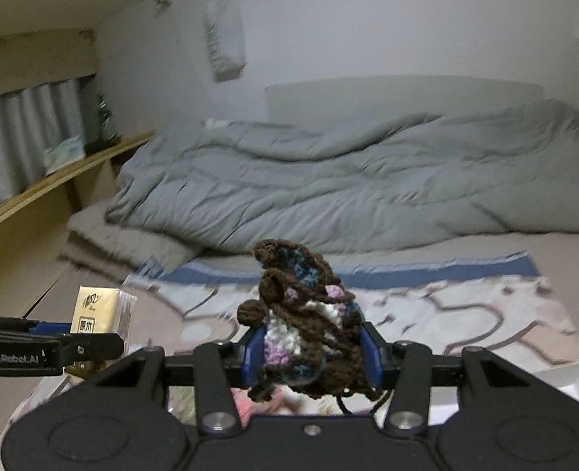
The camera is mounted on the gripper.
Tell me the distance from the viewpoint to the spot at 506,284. Looks like 50.5 cm.
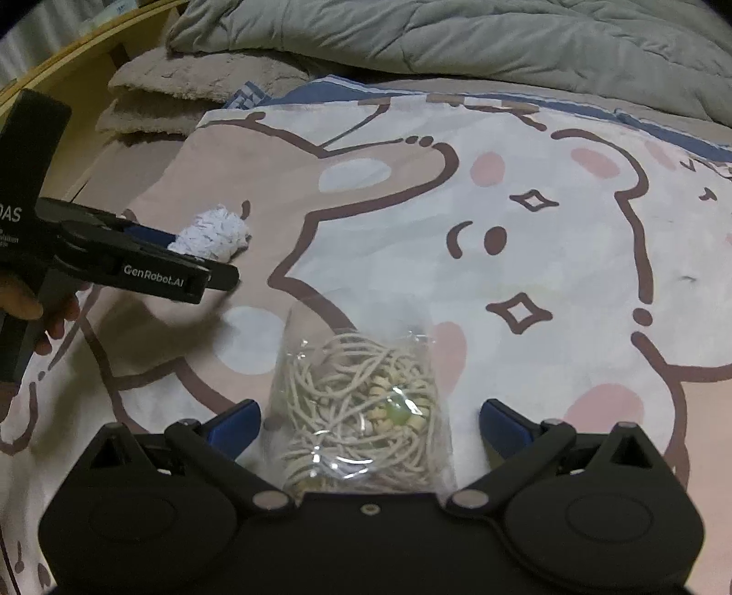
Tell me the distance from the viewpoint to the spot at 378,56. Looks like 40.5 cm.
